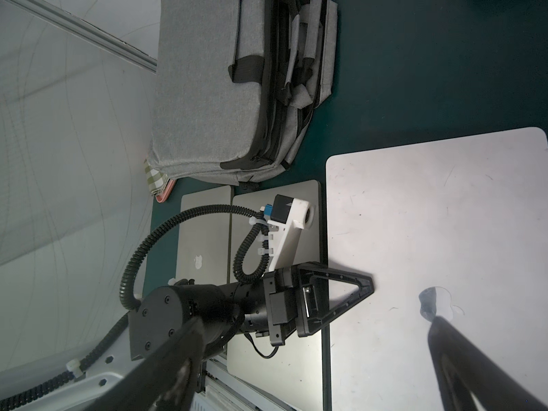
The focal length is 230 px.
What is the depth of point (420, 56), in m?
0.297
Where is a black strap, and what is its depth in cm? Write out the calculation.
Position in the image: (245, 70)
Edges: (245, 82), (246, 56)
Apparent size = √((246 − 245)² + (82 − 56)²) = 26 px
Physical size ≈ 4.0 cm
Distance from the camera = focal length × physical size ÷ apparent size = 230 × 4.0 ÷ 26 = 35.4 cm
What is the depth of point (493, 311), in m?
0.219
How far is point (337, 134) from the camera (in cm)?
35.4
